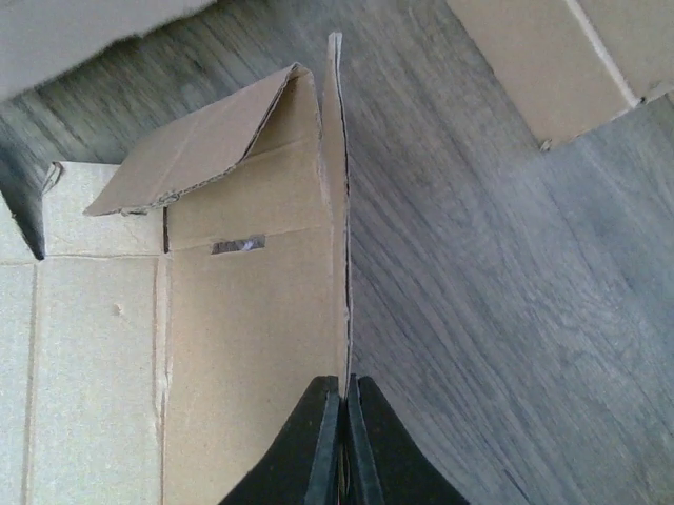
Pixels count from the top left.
Between pixel (585, 177) and pixel (124, 178), what's closest to the camera? Answer: pixel (124, 178)
Which one is closer to the lens, pixel (22, 455) or pixel (515, 376), in this image? Answer: pixel (22, 455)
For this image, determine the depth of pixel (68, 63). Use mm. Number only. Answer: 153
How much distance separates the camera from pixel (176, 459) (mm)? Number only. Answer: 169
Depth estimate for pixel (219, 169), please. Use mm. Number only. Answer: 110
Pixel (219, 169) to pixel (585, 177), how far (mm)? Number only. Answer: 268
